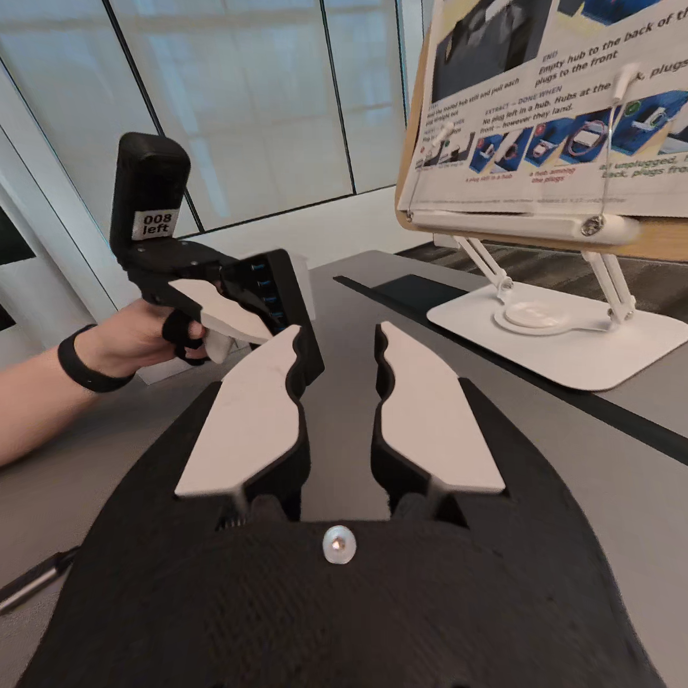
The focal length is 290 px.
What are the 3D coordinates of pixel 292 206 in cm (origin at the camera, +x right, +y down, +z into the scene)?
(-49.4, -133.3, 279.3)

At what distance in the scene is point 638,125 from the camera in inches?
6.62

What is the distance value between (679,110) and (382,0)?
12.147ft

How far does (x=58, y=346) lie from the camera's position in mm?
289

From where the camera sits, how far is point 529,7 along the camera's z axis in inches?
8.69

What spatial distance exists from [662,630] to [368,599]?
18.0 centimetres

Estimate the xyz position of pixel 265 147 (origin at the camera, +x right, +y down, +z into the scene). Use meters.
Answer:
(-0.691, -1.731, 2.547)

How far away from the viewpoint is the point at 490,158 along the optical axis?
25.5cm

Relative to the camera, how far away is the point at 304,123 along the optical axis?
2597 millimetres

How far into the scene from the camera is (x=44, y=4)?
5.905ft

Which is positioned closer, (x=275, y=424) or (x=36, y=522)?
(x=275, y=424)

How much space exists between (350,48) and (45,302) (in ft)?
10.573

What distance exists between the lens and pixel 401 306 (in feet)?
1.523

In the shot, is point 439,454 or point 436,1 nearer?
point 439,454

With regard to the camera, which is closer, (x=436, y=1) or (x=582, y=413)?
(x=582, y=413)

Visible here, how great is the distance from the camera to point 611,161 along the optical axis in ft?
0.586

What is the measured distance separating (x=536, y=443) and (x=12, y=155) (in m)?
3.157
